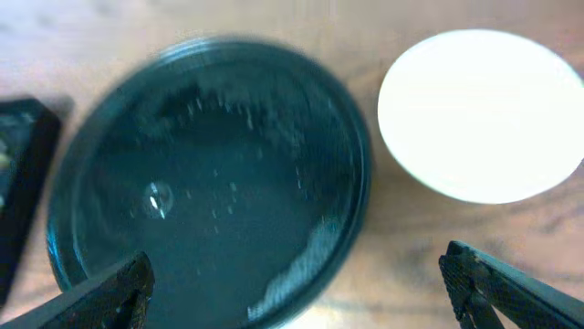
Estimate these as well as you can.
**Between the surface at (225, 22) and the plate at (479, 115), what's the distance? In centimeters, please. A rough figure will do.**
roughly 36 cm

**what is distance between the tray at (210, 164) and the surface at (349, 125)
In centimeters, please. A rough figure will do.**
roughly 16 cm

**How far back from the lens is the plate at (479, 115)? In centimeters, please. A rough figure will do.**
roughly 31 cm

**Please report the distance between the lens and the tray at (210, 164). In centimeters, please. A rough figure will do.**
roughly 34 cm

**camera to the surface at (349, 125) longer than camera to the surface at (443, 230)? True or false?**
true

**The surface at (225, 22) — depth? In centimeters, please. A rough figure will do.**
roughly 44 cm

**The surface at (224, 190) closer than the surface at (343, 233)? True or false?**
false

